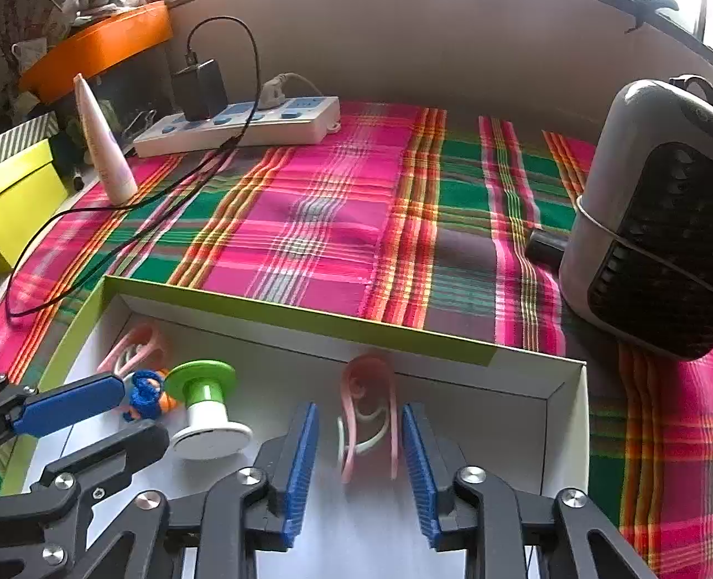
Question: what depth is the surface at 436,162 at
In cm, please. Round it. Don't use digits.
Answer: twenty-seven centimetres

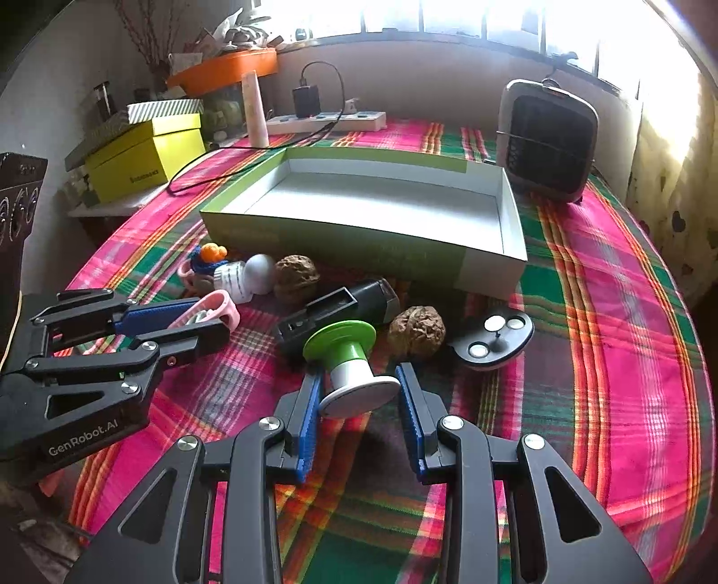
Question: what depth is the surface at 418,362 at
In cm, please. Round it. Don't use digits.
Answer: fourteen centimetres

